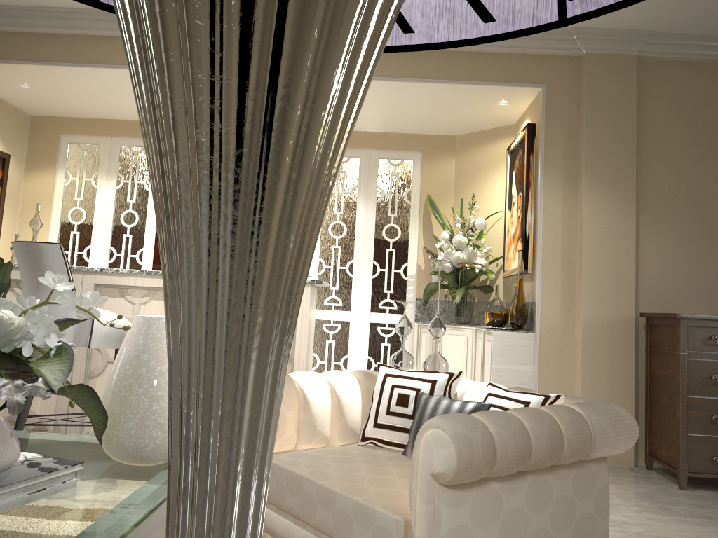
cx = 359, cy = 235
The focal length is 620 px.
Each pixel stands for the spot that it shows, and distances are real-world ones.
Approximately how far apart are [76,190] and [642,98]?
3956mm

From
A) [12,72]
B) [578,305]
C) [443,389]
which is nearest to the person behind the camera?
[443,389]

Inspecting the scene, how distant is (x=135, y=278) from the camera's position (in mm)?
3052

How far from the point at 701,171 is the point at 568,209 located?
0.78 m

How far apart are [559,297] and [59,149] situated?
12.4 feet

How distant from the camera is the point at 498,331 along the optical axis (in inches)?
134

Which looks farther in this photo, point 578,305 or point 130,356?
point 578,305

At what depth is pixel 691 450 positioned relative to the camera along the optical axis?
2890 mm

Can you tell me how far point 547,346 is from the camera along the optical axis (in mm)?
3396

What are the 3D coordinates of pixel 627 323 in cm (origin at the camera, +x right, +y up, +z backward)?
(145, -47, -334)

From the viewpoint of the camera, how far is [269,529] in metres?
1.59

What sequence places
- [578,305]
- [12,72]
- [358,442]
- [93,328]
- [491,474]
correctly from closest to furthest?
[491,474] < [358,442] < [93,328] < [578,305] < [12,72]

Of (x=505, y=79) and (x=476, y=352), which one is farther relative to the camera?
(x=476, y=352)

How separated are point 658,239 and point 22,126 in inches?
175

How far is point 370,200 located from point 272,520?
10.5 feet

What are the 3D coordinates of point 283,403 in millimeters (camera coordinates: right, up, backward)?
(-208, -463, -1715)

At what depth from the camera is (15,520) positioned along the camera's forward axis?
249 inches

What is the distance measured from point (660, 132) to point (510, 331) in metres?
1.42

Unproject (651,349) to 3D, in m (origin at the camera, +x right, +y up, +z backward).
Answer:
(1.53, -0.60, -3.26)

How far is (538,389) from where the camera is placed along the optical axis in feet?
11.1

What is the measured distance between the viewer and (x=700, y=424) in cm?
290

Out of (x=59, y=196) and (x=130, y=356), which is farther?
(x=59, y=196)

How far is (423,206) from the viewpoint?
4595 millimetres
